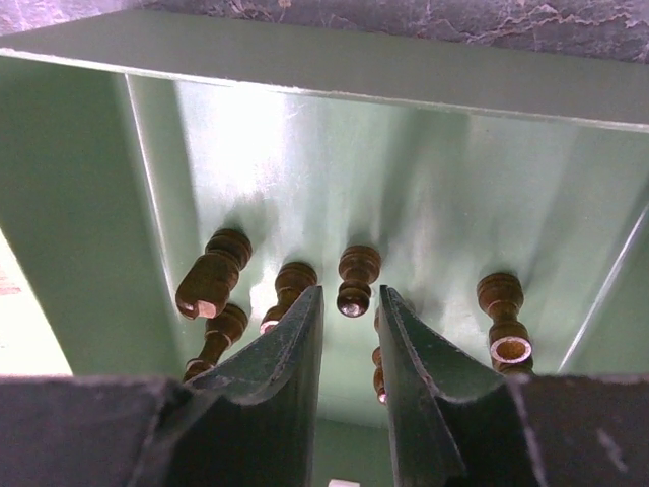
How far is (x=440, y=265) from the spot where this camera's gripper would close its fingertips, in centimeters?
3.9

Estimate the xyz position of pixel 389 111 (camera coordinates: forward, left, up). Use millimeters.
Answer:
(134, -20, 41)

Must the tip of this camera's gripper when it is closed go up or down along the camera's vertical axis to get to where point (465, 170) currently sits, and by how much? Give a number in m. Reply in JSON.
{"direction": "up", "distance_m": 0.042}

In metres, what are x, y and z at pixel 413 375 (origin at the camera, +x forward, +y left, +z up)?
(0.076, -0.016, -0.023)

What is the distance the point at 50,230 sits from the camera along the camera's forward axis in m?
0.123

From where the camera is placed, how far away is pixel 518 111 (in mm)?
70

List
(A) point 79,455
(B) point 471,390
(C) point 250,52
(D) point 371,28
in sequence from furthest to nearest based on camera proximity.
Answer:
1. (D) point 371,28
2. (C) point 250,52
3. (B) point 471,390
4. (A) point 79,455

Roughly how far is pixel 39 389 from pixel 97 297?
0.407ft

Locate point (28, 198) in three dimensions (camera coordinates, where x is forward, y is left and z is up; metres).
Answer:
(0.115, 0.074, 0.011)

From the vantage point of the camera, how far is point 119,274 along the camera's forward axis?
15.9cm

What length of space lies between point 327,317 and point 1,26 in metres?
0.150

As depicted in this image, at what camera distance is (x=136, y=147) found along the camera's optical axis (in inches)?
6.09

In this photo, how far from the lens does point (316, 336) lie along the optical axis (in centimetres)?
13.0

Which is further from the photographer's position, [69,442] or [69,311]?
[69,311]

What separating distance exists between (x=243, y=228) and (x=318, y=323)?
0.052 metres

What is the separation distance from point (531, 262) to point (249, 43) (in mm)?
120

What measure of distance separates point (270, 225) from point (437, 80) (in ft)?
0.321

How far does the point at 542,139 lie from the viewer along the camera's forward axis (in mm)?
129

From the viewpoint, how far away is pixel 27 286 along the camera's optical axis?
12.0cm

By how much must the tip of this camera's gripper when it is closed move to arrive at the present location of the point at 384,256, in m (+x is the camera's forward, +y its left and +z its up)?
(0.017, -0.014, 0.013)

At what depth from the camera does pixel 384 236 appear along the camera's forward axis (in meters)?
0.161

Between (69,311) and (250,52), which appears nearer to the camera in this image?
(250,52)

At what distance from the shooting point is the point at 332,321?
19.1cm

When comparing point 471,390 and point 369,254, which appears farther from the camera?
point 369,254

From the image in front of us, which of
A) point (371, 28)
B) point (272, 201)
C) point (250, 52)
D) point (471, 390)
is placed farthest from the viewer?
point (272, 201)

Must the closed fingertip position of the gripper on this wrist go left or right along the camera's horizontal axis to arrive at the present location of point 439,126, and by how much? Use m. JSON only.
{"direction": "right", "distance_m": 0.027}

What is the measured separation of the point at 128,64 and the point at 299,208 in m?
0.087
